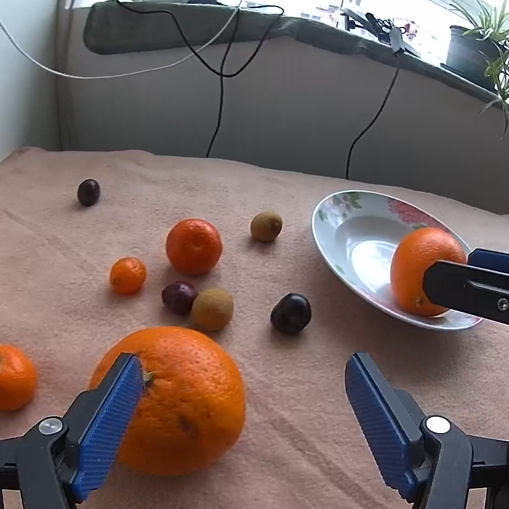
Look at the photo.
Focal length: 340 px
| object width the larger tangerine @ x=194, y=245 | 4 cm. |
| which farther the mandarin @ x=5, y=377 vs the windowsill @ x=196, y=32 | The windowsill. |
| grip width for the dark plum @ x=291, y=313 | 3 cm. |
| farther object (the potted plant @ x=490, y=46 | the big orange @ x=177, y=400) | The potted plant. |
